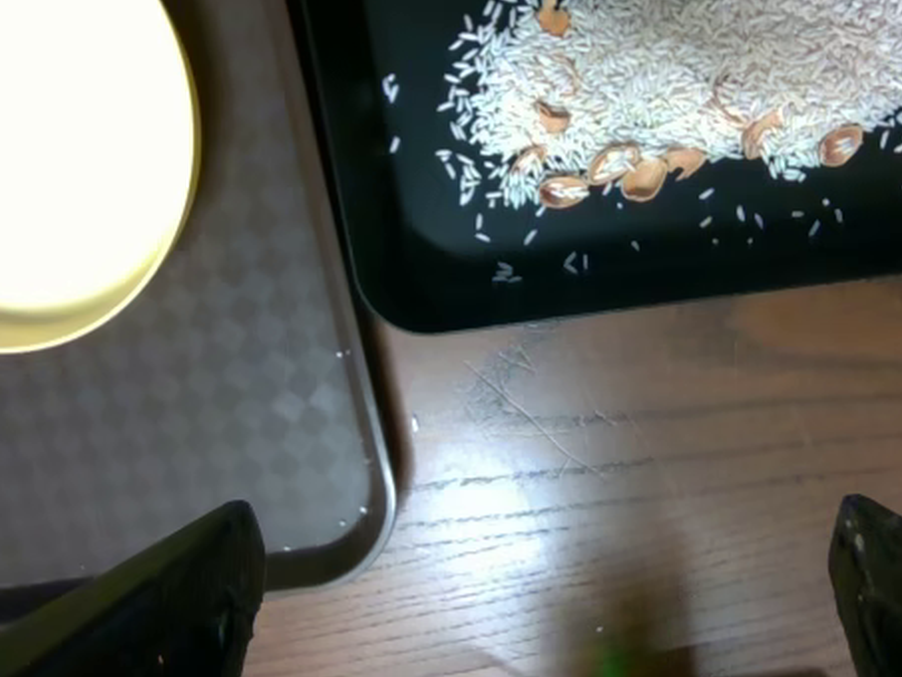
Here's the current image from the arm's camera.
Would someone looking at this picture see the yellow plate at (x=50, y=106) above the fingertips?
Yes.

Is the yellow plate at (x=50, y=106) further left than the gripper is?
yes

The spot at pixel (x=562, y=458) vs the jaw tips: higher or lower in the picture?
The spot at pixel (x=562, y=458) is higher in the picture.

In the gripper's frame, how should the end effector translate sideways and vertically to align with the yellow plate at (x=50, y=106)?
You'd move 198 millimetres to the left and 42 millimetres up.

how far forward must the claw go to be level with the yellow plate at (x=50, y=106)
Something like 200 millimetres.

